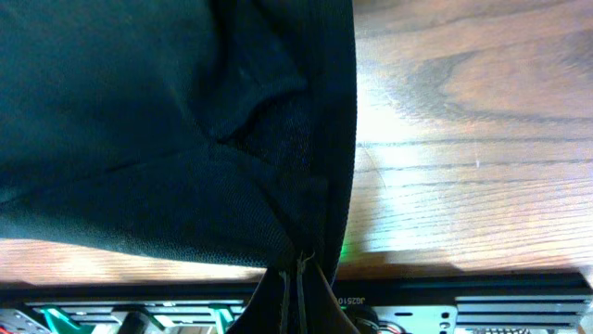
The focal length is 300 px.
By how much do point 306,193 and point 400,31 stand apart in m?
0.100

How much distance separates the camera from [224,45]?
0.163 metres

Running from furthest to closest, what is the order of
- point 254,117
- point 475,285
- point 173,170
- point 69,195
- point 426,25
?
point 475,285
point 69,195
point 173,170
point 254,117
point 426,25

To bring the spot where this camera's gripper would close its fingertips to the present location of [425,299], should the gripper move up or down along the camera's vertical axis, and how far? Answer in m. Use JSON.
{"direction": "down", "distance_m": 0.081}

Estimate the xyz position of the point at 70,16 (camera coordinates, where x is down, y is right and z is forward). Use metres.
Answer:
(-0.082, -0.123, 0.164)

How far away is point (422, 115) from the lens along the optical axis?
0.180 meters

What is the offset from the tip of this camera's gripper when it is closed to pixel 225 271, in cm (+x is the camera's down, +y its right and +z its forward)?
(7.4, -7.0, 21.5)

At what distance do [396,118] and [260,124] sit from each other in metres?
0.082

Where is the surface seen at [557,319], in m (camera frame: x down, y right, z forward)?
(0.138, 0.237, 0.268)

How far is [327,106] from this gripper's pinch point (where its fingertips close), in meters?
0.099

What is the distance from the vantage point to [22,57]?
0.181m

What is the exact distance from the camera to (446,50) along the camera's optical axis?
0.156 meters

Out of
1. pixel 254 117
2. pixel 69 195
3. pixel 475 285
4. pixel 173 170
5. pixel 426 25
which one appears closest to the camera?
pixel 426 25

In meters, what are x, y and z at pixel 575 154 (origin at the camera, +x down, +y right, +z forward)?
(-0.007, 0.175, 0.184)

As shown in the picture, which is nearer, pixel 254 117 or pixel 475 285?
pixel 254 117

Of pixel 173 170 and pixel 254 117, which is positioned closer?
pixel 254 117

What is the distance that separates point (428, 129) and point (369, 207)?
0.076m

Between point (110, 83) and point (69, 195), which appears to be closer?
point (110, 83)

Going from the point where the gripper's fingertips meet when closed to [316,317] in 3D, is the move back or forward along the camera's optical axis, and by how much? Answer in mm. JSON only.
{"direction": "back", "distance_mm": 35}

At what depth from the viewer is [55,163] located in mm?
218

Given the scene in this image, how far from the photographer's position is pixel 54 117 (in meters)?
0.201

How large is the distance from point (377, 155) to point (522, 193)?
0.350 feet

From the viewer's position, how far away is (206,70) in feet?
0.551

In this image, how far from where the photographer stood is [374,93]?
0.175 meters

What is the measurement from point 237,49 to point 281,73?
0.027 metres

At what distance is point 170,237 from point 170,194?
0.028 meters

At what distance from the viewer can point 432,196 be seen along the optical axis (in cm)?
21.8
